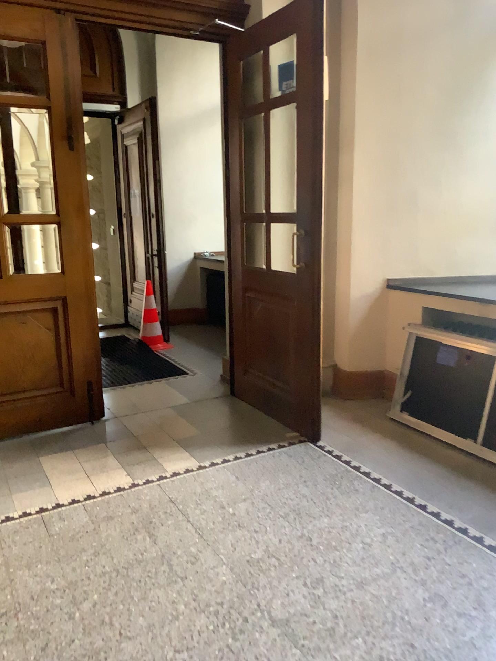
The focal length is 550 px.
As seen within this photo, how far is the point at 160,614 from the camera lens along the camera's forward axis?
200 centimetres

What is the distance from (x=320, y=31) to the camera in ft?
10.6

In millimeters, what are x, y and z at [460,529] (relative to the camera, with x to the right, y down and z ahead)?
(968, 938, 2498)

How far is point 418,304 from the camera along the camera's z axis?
3.95 metres

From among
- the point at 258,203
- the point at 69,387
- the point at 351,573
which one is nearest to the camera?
the point at 351,573

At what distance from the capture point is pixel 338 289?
14.2 feet

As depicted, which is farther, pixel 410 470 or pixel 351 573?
pixel 410 470

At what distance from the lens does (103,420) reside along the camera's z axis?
152 inches

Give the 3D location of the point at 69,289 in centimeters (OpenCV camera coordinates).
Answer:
(-118, -23, 367)

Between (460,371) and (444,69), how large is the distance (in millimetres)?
2165

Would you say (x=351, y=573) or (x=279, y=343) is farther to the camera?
(x=279, y=343)

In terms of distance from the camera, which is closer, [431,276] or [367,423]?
[367,423]

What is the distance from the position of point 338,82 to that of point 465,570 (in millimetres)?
3241

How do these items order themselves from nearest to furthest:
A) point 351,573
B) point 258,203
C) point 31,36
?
point 351,573 → point 31,36 → point 258,203

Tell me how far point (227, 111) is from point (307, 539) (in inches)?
119

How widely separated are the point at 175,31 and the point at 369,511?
3.16m

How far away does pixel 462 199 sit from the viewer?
13.5 ft

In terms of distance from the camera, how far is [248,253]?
13.7 ft

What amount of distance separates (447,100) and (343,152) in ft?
2.66

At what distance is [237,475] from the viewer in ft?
10.0

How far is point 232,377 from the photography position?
14.2 ft

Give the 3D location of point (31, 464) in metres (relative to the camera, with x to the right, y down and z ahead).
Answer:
(-1.26, 0.83, 3.22)

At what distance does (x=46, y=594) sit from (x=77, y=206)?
7.80 ft
